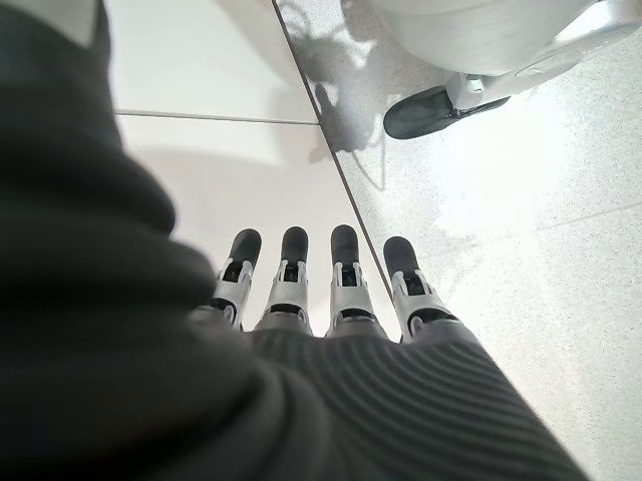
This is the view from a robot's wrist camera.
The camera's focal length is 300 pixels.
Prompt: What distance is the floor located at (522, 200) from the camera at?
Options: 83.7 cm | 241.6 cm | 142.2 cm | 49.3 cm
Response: 49.3 cm

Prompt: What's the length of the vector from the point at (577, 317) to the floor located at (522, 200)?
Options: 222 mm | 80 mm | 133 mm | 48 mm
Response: 222 mm

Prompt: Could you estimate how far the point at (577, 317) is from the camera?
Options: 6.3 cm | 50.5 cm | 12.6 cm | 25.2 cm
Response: 50.5 cm

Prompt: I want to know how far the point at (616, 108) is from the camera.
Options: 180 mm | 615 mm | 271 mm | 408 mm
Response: 408 mm

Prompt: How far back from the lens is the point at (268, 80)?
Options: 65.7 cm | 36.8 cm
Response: 36.8 cm

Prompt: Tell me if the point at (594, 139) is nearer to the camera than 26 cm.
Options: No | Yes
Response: No

